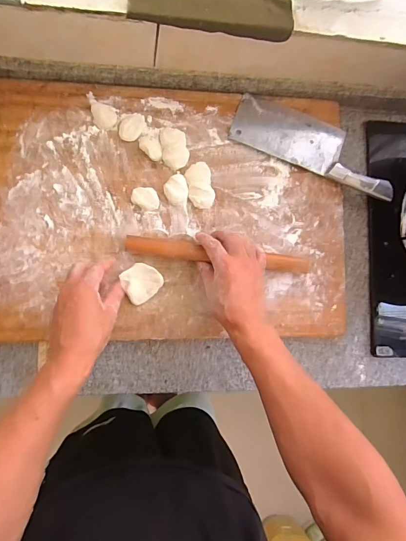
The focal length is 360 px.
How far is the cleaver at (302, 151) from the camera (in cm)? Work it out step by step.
Edge pixels: (231, 122), (392, 187)
Real size ~ 28.2 cm
Apparent size = sqrt((392 - 231)**2 + (187 - 122)**2) = 174 px
Depth = focal length * real size / apparent size = 360 * 28.2 / 174 = 58.3 cm
